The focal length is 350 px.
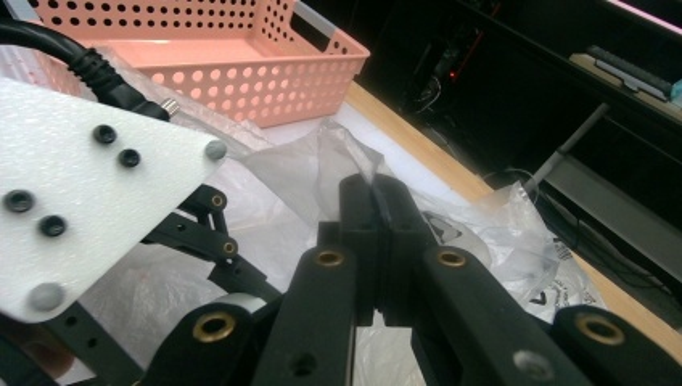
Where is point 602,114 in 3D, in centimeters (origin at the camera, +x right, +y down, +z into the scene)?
(96.3, -28.6, 127.3)

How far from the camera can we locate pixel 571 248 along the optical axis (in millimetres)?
1592

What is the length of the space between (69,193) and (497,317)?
9.6 cm

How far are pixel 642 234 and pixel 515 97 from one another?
0.747m

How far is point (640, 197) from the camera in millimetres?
1313

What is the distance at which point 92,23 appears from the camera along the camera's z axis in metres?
0.374

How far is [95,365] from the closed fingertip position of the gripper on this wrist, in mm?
102

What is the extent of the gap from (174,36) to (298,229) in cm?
32.0

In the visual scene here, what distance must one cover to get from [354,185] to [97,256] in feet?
0.237

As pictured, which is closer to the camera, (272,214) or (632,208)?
(272,214)

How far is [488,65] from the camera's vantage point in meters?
1.732

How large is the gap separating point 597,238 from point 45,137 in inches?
75.15

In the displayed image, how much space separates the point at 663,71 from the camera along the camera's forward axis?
1.196 m

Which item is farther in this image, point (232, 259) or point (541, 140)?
point (541, 140)

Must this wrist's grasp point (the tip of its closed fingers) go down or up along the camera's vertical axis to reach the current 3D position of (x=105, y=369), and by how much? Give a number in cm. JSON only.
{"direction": "down", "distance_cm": 5.2}

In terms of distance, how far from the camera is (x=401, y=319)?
81mm

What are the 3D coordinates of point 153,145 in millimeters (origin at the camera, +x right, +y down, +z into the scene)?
(-53, -13, 98)

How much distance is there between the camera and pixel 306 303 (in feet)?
0.199

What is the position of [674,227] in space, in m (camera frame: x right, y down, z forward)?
(1.226, 0.128, 1.274)

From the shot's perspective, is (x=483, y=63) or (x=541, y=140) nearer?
(x=541, y=140)

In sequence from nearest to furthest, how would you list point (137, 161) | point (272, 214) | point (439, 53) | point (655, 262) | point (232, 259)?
point (137, 161) < point (232, 259) < point (272, 214) < point (655, 262) < point (439, 53)

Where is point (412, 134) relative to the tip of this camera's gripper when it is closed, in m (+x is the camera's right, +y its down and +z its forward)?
(0.095, -0.091, 0.392)

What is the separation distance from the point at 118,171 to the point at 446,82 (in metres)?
1.986

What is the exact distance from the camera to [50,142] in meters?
0.081

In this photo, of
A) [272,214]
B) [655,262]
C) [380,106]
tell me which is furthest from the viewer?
[655,262]

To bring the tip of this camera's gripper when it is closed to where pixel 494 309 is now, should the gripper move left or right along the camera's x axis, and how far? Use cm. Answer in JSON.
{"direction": "right", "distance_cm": 1.7}

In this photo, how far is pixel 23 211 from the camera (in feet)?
0.249
